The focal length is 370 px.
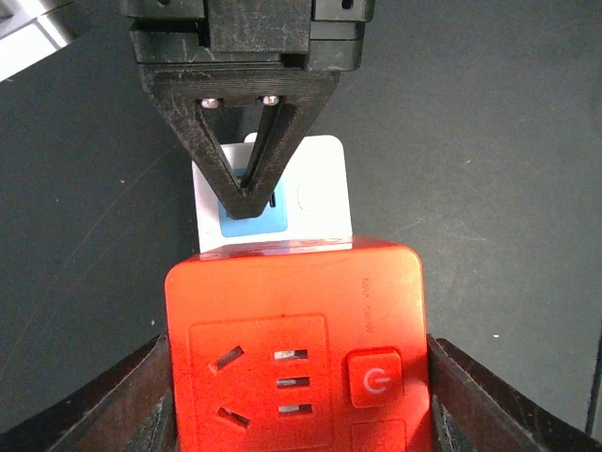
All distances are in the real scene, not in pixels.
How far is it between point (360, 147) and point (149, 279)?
147 mm

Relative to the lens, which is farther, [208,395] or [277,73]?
[277,73]

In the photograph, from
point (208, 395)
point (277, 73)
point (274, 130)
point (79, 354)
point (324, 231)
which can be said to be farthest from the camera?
point (79, 354)

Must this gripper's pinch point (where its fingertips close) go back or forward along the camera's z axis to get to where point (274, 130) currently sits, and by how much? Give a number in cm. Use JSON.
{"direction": "forward", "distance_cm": 5.0}

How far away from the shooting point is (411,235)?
0.22m

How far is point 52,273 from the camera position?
0.690ft

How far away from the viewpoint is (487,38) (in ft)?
0.76

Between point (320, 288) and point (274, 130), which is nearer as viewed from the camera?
point (320, 288)

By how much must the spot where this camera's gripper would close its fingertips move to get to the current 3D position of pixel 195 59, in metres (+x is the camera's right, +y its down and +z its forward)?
(-0.032, -0.082, 0.011)

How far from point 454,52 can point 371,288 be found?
20.7 cm

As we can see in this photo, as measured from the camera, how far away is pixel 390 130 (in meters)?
0.23

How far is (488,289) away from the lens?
0.733ft

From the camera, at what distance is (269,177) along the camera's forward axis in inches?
6.39

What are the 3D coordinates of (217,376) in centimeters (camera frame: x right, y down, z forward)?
(-1.8, 3.1, 7.7)

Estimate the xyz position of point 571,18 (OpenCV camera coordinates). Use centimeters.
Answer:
(17.2, -13.4, 23.4)

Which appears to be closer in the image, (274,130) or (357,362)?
(357,362)

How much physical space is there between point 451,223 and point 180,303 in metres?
0.19

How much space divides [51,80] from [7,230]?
0.298 feet

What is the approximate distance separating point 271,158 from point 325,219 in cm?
5.0

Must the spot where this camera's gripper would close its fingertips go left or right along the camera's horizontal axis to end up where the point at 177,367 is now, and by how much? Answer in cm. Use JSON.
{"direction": "left", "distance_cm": 2.8}

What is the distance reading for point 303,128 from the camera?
14.3 centimetres

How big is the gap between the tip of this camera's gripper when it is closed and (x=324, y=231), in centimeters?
9.9

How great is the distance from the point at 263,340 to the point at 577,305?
0.754 ft

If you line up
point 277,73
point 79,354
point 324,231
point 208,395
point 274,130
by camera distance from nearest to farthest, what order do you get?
1. point 208,395
2. point 277,73
3. point 274,130
4. point 324,231
5. point 79,354

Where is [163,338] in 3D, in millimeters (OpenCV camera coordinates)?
(-32, 25, 84)

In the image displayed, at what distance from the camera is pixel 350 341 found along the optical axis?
83 mm

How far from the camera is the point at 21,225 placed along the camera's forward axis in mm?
211
